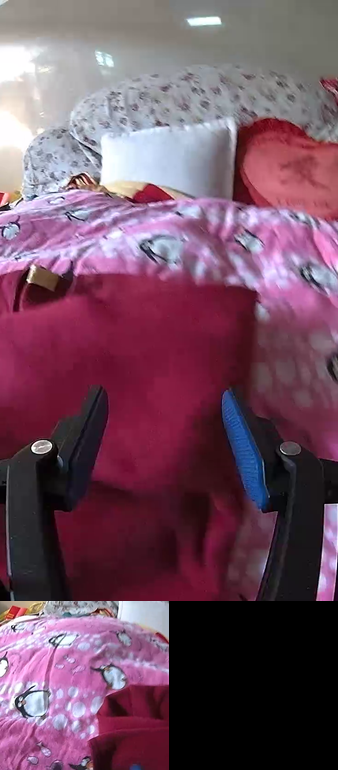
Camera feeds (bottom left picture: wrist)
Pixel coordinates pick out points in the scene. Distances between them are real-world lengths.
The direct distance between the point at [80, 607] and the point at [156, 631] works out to 410mm.
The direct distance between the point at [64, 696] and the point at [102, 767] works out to 109mm.
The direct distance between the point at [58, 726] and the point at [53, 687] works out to 53mm.
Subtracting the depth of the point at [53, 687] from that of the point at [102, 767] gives -82mm.
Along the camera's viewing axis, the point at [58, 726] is 198mm out.
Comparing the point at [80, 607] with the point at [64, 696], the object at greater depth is the point at [80, 607].
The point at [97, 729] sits 199mm from the camera.
